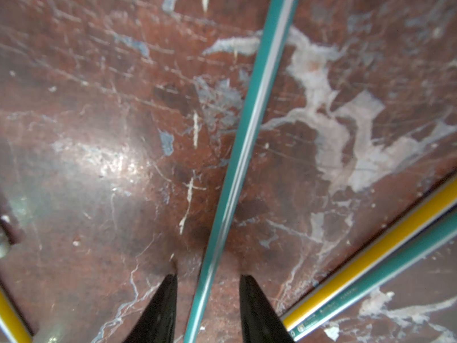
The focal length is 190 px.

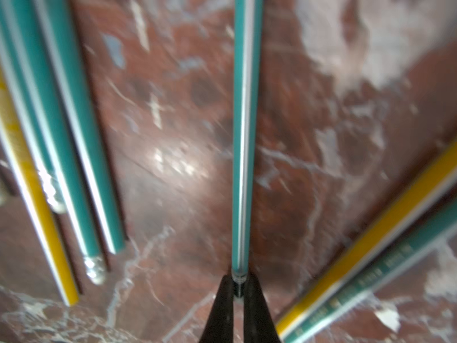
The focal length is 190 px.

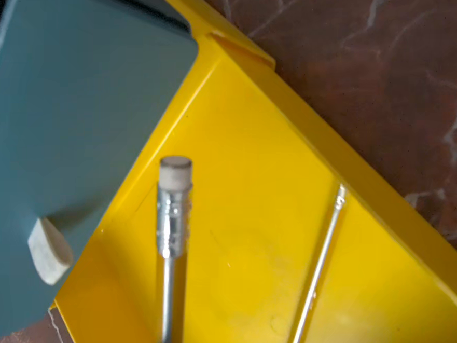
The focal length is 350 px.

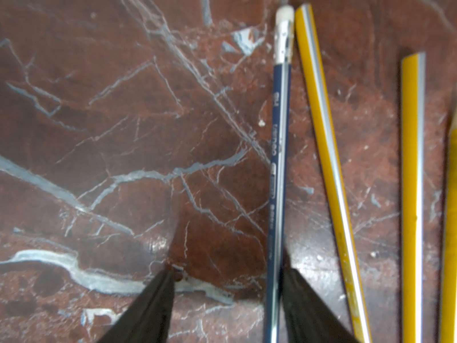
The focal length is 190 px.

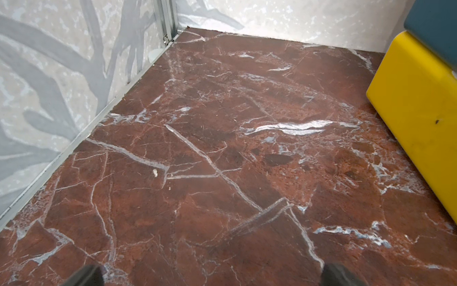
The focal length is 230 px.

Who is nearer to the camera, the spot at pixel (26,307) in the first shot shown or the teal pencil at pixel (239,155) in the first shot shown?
The teal pencil at pixel (239,155) in the first shot shown
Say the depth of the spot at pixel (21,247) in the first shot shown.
Approximately 78 mm
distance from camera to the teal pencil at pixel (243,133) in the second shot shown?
Approximately 64 mm
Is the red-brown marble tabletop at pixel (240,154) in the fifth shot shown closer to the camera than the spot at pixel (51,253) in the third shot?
No
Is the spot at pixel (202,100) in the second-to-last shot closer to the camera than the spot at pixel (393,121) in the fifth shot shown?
Yes
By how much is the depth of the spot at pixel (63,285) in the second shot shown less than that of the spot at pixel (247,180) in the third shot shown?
93 mm
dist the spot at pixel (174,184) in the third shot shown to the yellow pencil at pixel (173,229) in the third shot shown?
Approximately 10 mm
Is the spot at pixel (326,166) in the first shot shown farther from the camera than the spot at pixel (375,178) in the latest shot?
No
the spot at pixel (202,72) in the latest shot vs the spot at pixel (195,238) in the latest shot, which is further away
The spot at pixel (202,72) in the latest shot
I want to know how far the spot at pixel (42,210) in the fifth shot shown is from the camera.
Approximately 192 mm
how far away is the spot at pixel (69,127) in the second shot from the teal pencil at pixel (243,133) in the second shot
Approximately 67 mm
